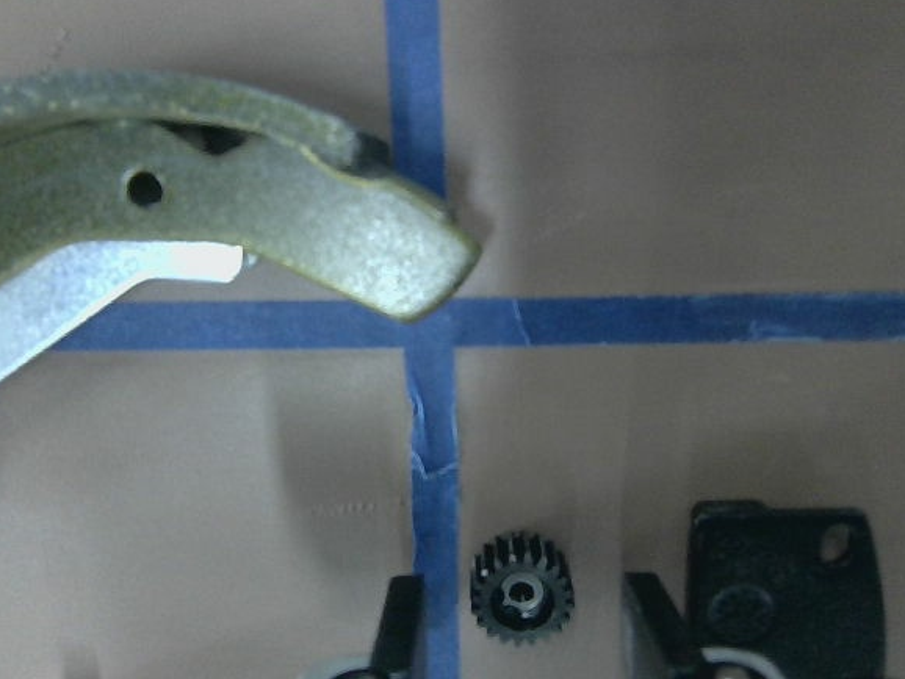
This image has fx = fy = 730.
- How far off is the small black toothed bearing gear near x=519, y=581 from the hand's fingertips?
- About 0.012 meters
